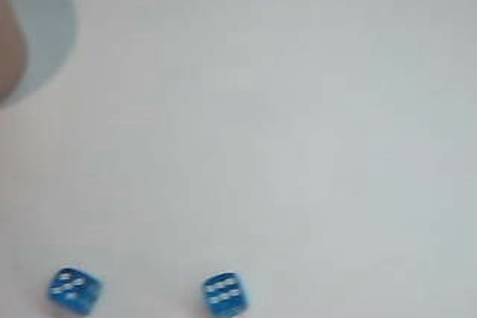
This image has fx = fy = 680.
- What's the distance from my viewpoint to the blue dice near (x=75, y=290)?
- 8.5 in.
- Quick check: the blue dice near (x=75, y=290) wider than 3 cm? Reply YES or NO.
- NO
